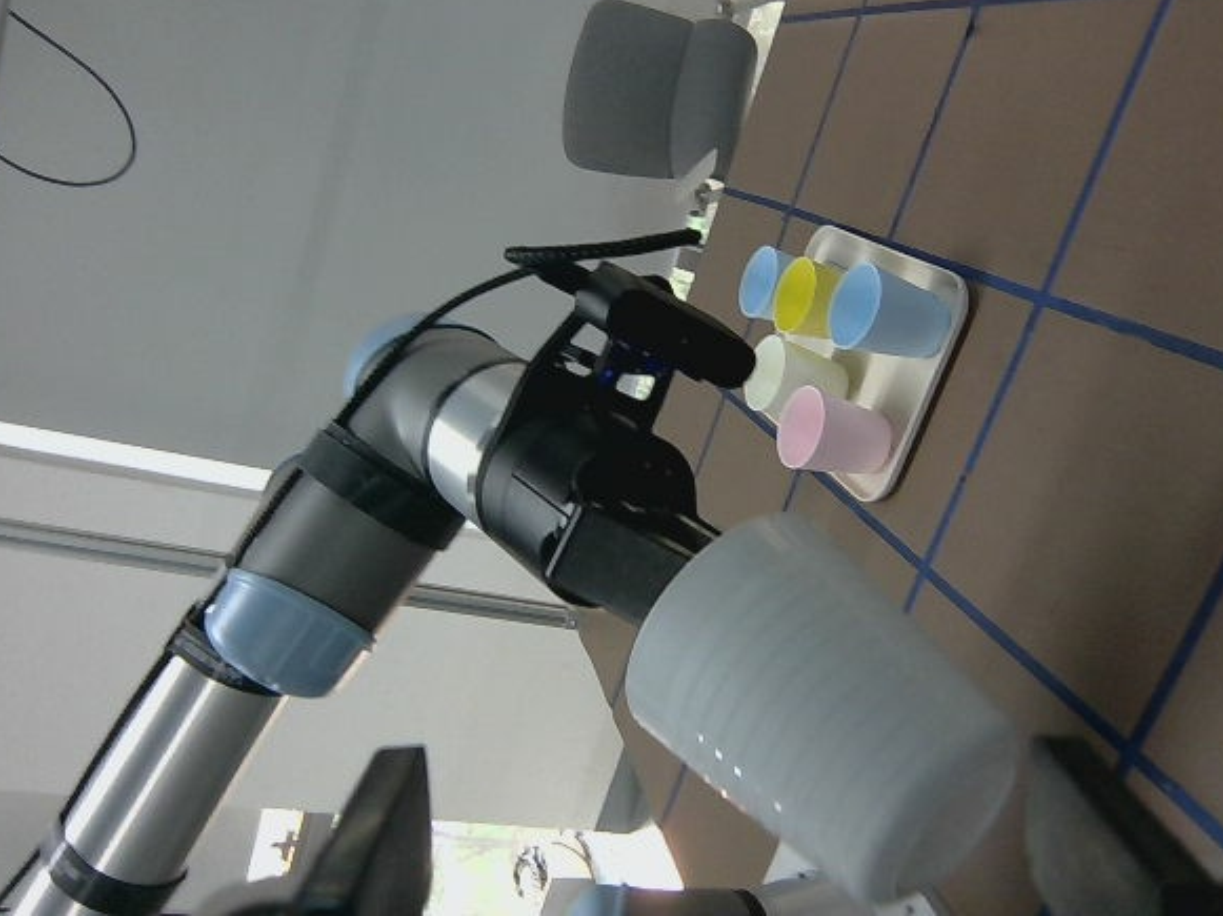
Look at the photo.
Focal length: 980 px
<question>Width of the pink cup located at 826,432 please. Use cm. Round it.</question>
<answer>6 centimeters</answer>
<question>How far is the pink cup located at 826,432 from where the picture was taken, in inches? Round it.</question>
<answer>34 inches</answer>
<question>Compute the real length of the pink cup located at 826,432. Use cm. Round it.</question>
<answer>10 centimeters</answer>
